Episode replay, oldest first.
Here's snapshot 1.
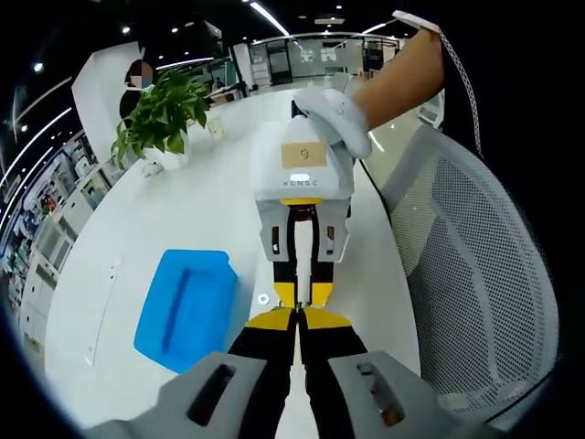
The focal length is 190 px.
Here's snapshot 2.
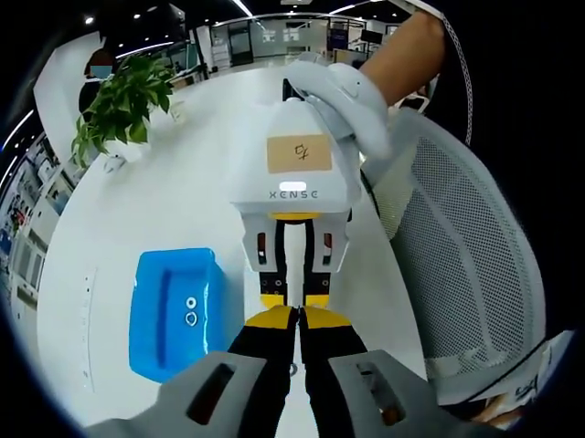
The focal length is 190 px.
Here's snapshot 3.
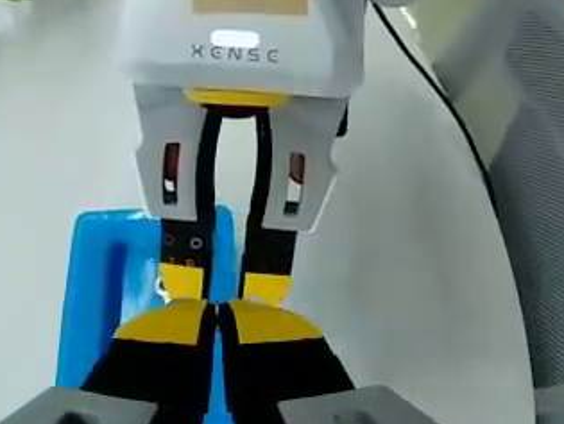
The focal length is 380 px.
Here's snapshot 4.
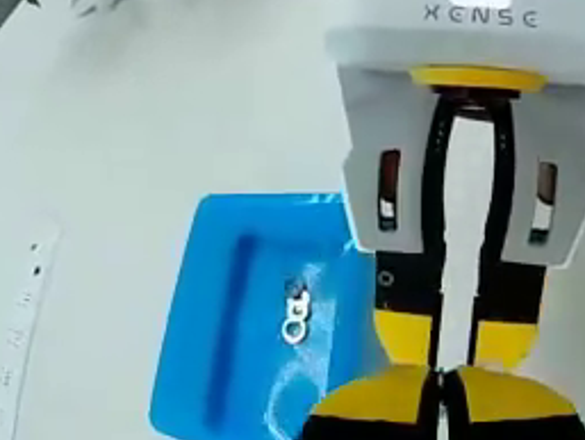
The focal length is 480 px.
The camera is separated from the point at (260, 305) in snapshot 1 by 9.2 inches.
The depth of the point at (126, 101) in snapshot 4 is 21.3 inches.
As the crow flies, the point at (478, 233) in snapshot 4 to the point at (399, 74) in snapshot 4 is 8.1 inches.
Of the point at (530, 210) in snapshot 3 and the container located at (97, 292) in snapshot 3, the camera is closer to the container located at (97, 292) in snapshot 3.
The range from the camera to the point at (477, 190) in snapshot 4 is 12.8 inches.
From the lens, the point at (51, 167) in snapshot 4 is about 21.0 inches away.
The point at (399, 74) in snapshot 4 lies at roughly 5.3 inches from the camera.
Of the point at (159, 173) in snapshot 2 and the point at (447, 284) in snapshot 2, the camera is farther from the point at (159, 173) in snapshot 2.
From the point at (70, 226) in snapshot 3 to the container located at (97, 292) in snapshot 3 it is 3.2 inches.
